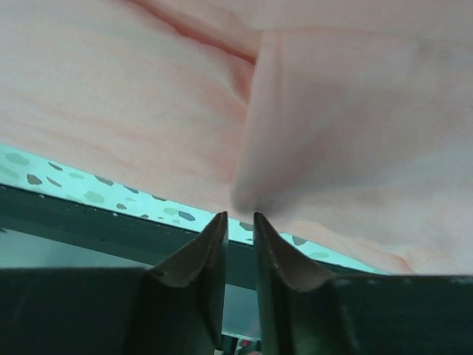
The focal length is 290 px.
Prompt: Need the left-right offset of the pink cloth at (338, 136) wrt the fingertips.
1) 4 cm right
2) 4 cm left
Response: 1

